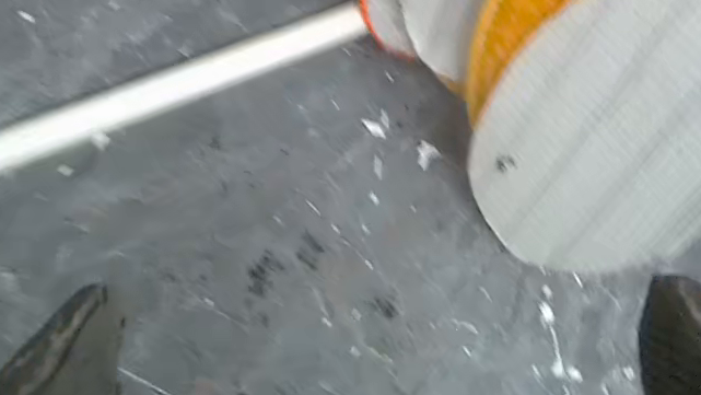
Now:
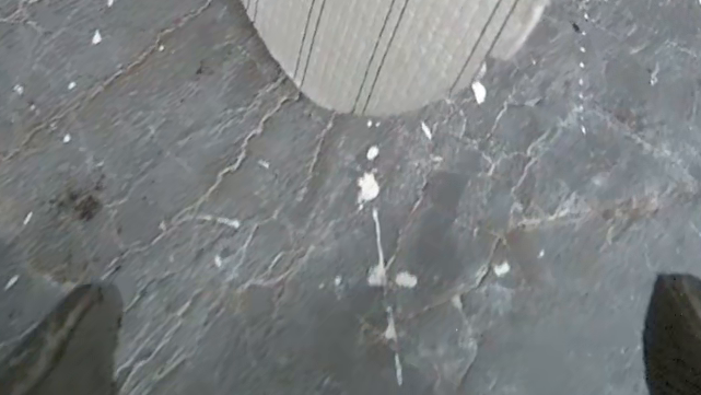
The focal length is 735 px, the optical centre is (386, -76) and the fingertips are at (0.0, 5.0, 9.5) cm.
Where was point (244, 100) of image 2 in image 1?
[467, 248]
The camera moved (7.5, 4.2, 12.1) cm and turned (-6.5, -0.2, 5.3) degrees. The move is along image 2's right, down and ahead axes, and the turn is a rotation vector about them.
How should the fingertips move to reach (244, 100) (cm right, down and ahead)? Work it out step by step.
In image 1: (467, 248)
Lens distortion: small
With the camera's turn undone = (467, 248) rotated by (6.5, 0.2, -5.3) degrees = (491, 145)
Shift in x = 491 - 244 = 247 px
Pixels from centre = 491 - 386 = 105 px
Depth = (focal length · move right - pixels from centre · move ahead) / shift = (735 · 7.5 - 105 · 12.1) / 247 = (5512.5 - 1270.5) / 247 = 4242 / 247 = 17.2 cm
Right of the camera ≈ -3.3 cm
Down from the camera ≈ 3.9 cm
Offset = (right, down, depth) - fingertips = (-3.3, 3.9, 17.2) - (0.0, 5.0, 9.5) = (-3.3, -1.1, 7.7) cm
Would closing now pinch that exact spot? no
